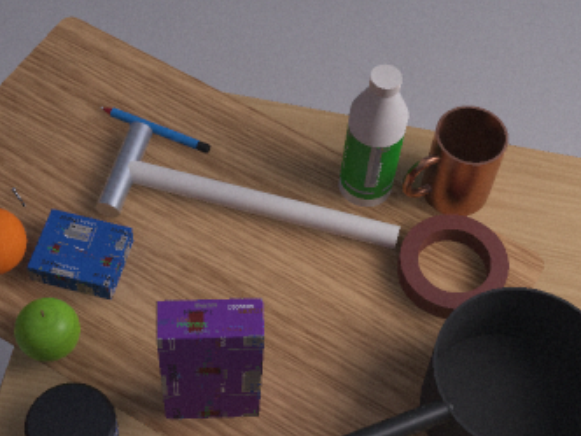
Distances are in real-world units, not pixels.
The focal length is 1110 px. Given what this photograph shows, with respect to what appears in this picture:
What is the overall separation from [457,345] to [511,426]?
97 mm

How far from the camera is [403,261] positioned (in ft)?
3.751

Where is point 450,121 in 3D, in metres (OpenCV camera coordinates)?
(0.168, -0.100, 1.173)

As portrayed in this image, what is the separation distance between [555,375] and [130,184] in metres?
0.483

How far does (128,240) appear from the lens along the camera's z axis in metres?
1.143

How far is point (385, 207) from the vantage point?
1207mm

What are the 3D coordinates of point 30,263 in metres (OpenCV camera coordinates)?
(-0.262, 0.046, 1.115)

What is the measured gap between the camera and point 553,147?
87.18 inches

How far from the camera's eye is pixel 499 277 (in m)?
1.139

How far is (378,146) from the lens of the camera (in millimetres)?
1111

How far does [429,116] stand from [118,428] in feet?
4.383

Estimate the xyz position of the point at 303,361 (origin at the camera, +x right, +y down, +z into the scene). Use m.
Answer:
(0.013, 0.143, 1.104)

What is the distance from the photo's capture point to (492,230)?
3.931 feet

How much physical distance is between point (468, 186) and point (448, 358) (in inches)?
7.10

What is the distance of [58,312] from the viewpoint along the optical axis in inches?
41.62

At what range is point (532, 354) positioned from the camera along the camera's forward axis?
111.7 centimetres
